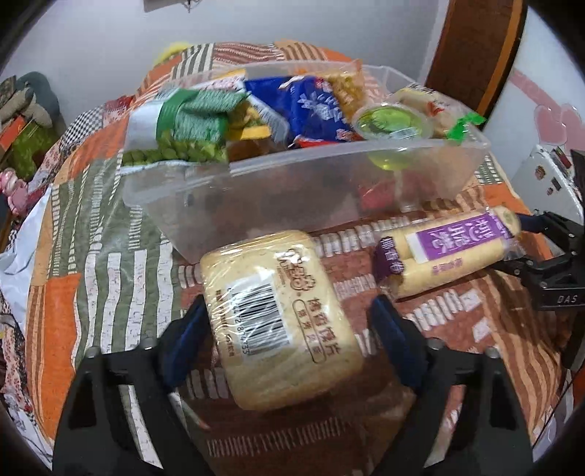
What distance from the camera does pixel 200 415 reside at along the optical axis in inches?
3.16

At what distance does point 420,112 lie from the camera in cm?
12.3

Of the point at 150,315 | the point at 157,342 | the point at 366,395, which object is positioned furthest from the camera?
the point at 150,315

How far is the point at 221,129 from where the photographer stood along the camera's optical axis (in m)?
0.082

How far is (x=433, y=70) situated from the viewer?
1.337m

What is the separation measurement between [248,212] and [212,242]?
31 mm

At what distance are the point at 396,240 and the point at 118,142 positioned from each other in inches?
11.24

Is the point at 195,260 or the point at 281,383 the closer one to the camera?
the point at 281,383

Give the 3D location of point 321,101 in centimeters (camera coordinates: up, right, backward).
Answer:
(8.5, 1.8, -12.3)

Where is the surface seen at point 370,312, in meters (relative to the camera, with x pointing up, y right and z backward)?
(-0.041, 0.042, -0.113)

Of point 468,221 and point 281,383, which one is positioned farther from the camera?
point 468,221

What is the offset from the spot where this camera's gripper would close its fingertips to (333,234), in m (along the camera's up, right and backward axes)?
(0.036, 0.027, -0.018)

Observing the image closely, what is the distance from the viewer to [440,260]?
113mm

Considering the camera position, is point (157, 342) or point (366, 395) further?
point (366, 395)

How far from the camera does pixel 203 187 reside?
0.270ft

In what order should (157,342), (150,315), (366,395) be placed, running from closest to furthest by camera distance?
(157,342) < (366,395) < (150,315)

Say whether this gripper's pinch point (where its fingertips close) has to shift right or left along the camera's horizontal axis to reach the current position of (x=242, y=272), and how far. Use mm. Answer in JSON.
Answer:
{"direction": "left", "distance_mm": 21}

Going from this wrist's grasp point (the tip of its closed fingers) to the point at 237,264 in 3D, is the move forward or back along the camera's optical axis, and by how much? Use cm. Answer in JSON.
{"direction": "back", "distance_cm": 3.5}

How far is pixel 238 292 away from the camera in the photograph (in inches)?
3.52

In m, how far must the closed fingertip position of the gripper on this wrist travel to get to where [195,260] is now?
0.065

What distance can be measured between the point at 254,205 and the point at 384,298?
0.079 m

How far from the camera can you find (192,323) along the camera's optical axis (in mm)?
85

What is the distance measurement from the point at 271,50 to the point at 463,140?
2.083 feet

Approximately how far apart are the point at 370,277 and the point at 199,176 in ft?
0.359

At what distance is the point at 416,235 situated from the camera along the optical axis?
12.5cm

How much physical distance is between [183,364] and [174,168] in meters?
0.078

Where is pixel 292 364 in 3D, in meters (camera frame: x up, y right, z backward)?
(-0.048, 0.000, -0.075)
